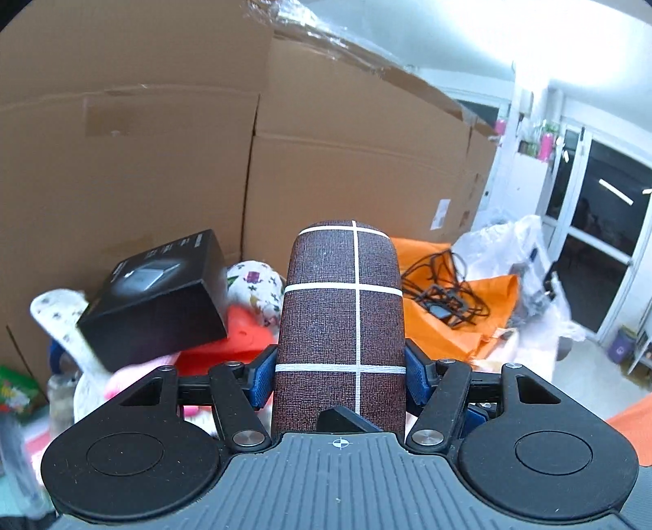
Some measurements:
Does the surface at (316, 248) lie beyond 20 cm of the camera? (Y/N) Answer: N.
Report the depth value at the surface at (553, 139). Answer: 134.0 cm.
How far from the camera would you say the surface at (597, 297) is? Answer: 206.9 cm.
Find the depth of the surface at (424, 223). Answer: 76.2 cm.
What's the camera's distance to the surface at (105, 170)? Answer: 21.6 cm.
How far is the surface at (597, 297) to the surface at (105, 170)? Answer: 323.9 cm.
